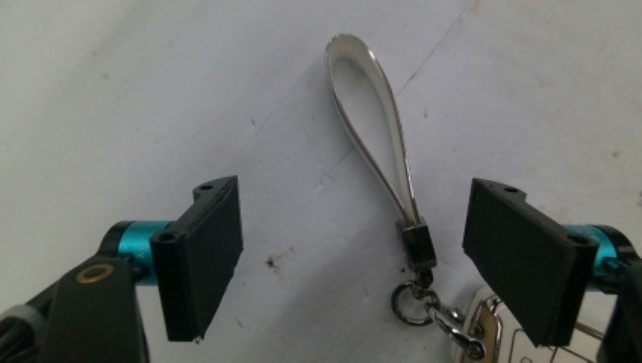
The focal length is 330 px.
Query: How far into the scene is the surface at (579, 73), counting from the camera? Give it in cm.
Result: 13.0 centimetres
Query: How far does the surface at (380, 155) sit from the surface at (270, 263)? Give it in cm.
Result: 6.2 centimetres
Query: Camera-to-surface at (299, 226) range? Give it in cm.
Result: 13.3 centimetres
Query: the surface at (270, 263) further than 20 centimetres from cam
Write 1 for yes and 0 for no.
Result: 0
